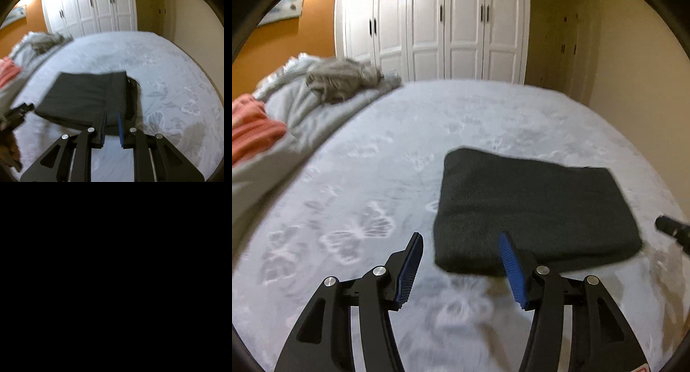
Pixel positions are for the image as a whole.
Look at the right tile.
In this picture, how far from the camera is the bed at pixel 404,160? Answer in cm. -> About 34.8cm.
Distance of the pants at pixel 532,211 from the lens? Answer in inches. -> About 7.8in.
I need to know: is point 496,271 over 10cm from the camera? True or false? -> True.
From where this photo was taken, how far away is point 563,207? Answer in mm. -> About 204mm.
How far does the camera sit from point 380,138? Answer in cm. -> About 42.7cm.
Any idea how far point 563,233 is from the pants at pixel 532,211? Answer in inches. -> About 1.9in.
